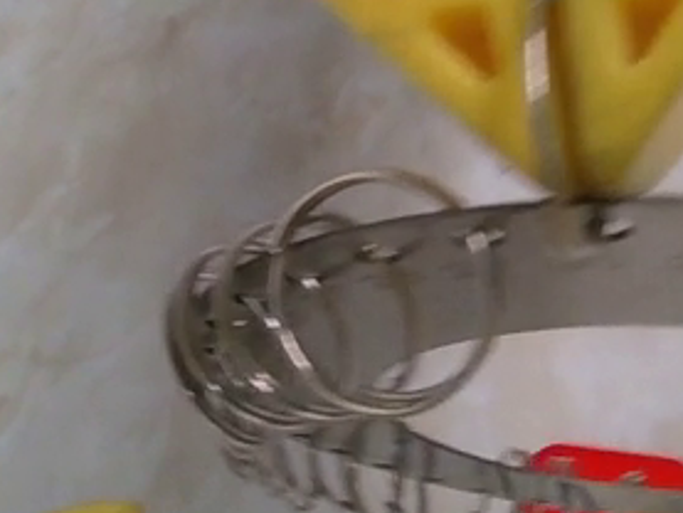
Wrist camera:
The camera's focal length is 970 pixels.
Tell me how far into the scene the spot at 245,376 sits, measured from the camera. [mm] 113
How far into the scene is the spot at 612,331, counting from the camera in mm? 266
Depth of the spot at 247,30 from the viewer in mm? 361
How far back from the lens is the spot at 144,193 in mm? 344
